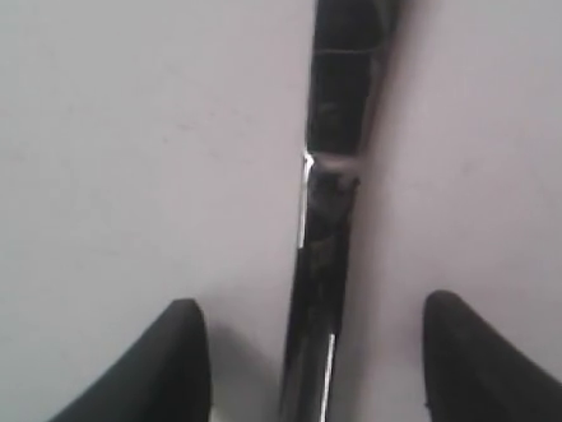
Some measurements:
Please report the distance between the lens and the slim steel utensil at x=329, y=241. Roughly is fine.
12 cm
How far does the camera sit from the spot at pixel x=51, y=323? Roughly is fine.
13 cm
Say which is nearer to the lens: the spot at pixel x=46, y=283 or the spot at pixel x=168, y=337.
the spot at pixel x=168, y=337
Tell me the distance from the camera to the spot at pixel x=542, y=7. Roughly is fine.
11 cm
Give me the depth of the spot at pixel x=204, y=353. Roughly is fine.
12 cm
